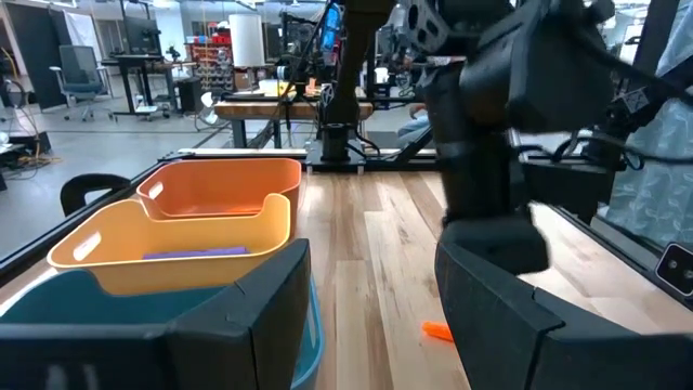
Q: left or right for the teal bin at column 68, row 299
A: Left
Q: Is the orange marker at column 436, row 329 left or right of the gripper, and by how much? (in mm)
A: 71 mm right
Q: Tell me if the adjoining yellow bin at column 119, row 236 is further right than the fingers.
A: No
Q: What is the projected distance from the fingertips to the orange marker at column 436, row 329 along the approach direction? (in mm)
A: 171 mm
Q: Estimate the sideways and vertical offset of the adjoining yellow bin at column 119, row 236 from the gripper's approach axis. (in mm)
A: 265 mm left, 116 mm down
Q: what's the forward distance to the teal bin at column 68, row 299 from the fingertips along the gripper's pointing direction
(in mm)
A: 138 mm
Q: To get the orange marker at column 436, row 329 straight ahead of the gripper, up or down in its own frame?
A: Down
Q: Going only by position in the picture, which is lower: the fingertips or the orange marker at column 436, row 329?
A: The orange marker at column 436, row 329
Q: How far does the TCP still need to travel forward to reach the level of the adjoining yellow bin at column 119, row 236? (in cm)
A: 24.9 cm
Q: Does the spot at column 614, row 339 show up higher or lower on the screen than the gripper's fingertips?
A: Lower
